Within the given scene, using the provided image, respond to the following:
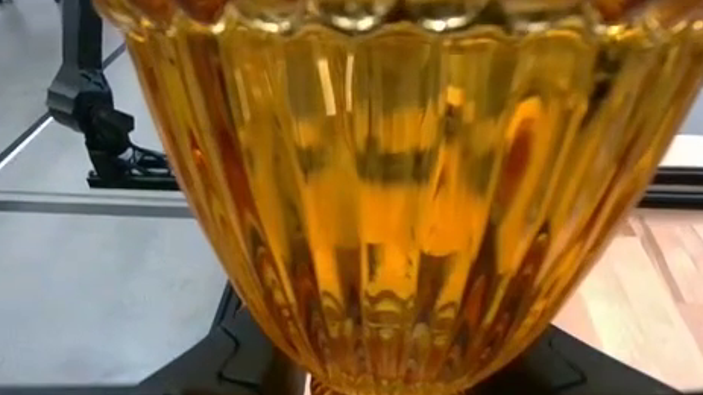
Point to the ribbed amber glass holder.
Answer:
[431, 175]

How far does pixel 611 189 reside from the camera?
63mm

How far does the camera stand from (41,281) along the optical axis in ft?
5.579

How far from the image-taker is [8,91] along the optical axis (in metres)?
2.909

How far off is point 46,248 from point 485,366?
2.148m

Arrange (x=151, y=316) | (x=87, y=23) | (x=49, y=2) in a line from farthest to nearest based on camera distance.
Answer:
(x=49, y=2) > (x=151, y=316) > (x=87, y=23)

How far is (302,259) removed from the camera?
0.064 m

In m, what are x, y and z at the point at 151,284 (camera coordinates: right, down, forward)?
(-0.702, 0.305, 1.685)

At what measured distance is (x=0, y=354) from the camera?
57.52 inches

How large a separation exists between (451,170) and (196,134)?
0.031 m

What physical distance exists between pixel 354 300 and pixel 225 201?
0.070ft

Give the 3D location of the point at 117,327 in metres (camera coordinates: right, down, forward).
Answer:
(-0.752, 0.417, 1.540)

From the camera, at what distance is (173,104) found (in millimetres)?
60

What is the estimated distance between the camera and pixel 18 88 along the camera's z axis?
2.942 meters

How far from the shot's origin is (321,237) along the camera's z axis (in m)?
0.062

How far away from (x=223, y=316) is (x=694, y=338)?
1.622 ft

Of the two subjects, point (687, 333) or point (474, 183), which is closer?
point (474, 183)

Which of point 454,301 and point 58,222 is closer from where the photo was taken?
point 454,301
